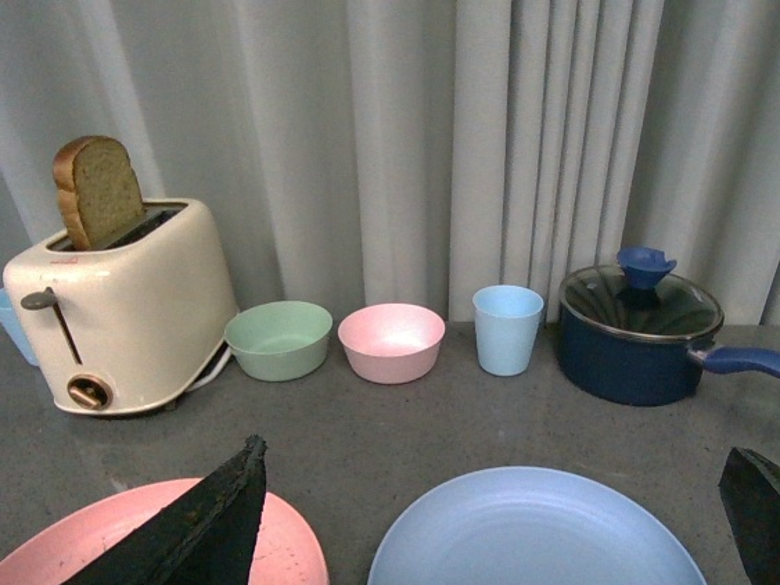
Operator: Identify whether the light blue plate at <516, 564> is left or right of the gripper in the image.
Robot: right
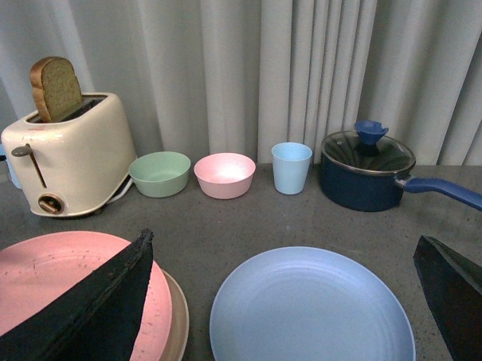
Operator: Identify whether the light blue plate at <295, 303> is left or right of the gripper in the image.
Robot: right
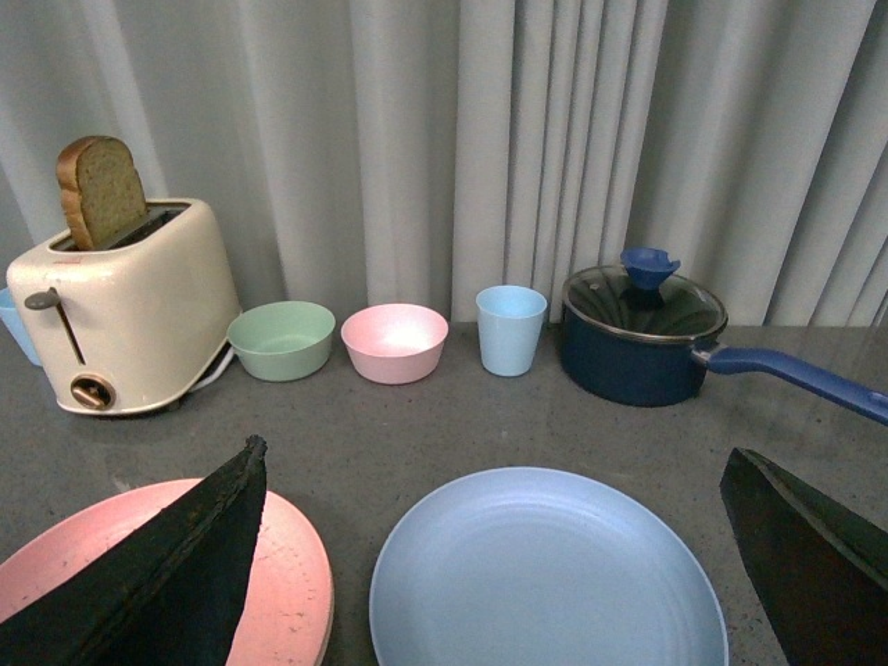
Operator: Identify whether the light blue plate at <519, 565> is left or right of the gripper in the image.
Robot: right
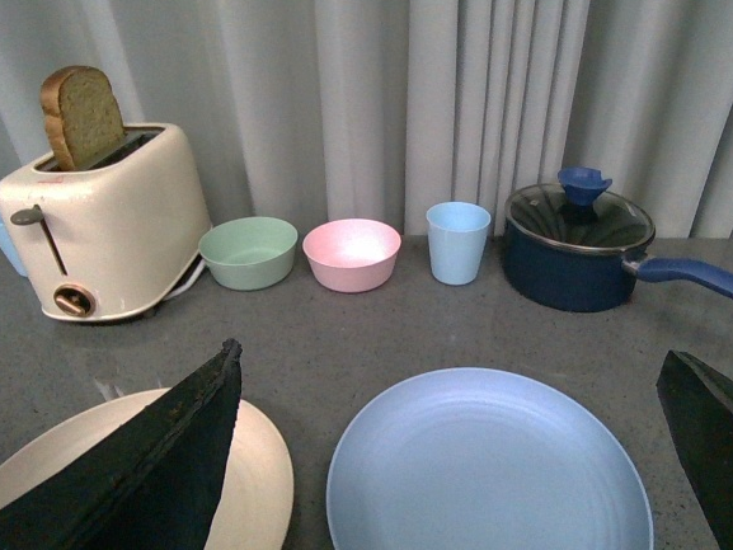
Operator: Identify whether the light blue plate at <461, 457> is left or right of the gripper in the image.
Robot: right
